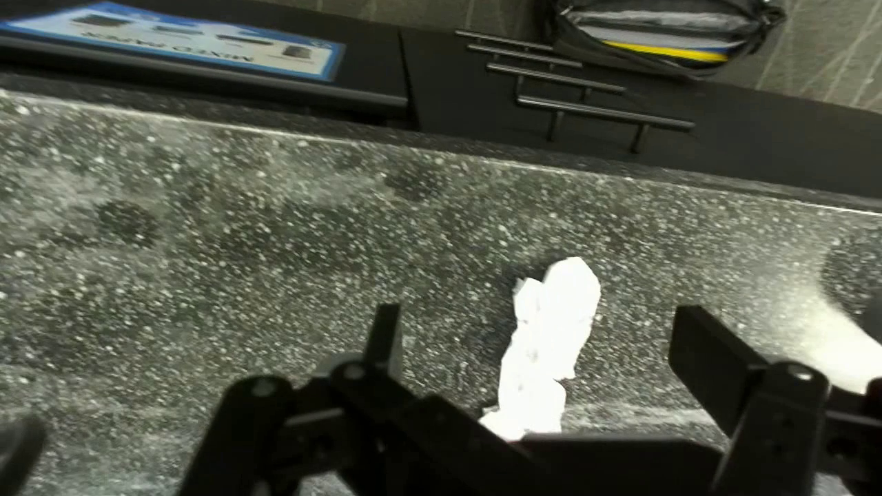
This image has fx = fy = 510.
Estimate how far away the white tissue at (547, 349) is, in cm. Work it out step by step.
Actual size ~ 4.6 cm
Edge pixels: (511, 340), (577, 358)
Size in pixels = sqrt((577 - 511)**2 + (358 - 340)**2) = 68 px
Distance = focal length * actual size / size in pixels = 510 * 4.6 / 68 = 34.5 cm
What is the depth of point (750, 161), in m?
0.474
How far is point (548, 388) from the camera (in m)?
0.348
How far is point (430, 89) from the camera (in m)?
0.503
